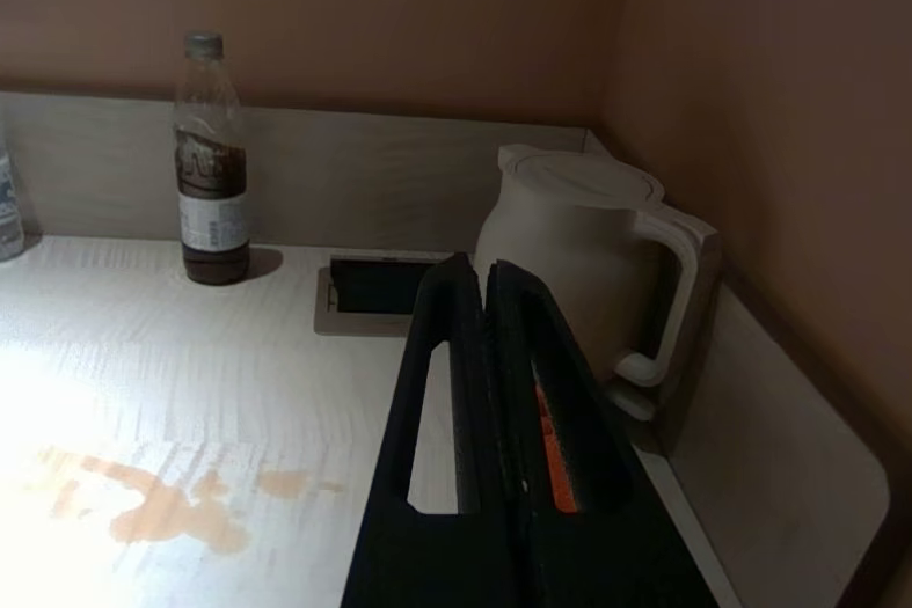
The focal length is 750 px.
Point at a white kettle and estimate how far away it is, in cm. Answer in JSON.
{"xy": [578, 225], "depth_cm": 46.2}
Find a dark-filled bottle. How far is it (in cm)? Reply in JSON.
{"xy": [208, 109], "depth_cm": 62.9}
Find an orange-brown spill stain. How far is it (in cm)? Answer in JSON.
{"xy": [172, 514], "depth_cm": 45.9}
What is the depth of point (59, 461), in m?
0.489
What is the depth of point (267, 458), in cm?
50.9
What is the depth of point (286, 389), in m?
0.573
